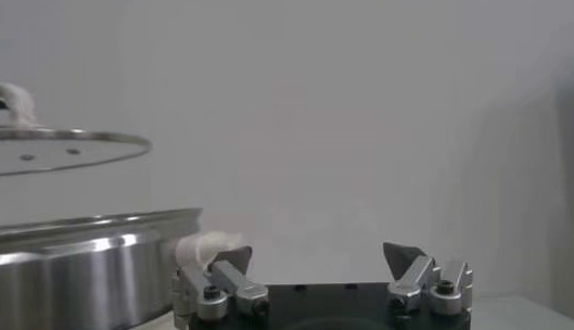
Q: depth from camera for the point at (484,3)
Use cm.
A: 60.6
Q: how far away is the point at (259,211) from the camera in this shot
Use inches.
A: 23.1
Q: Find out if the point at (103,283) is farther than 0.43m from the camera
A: No
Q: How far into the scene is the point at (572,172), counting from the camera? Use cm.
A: 59.0
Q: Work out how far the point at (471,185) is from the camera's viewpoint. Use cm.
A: 58.8
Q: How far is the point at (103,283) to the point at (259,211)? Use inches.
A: 14.5
